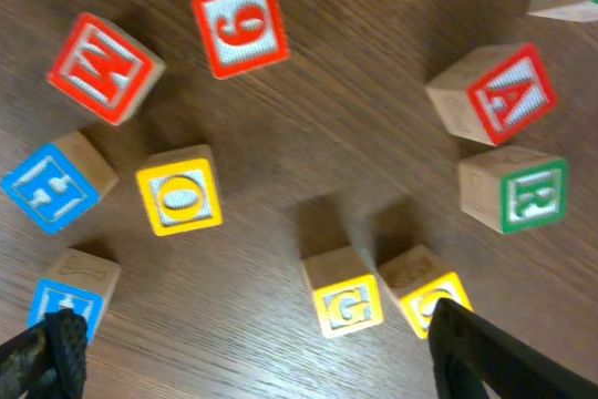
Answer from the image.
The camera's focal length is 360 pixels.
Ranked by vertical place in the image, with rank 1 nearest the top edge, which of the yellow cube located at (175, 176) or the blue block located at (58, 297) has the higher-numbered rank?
the blue block

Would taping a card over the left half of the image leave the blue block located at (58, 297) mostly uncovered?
no

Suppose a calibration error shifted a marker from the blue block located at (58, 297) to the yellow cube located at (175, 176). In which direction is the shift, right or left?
right

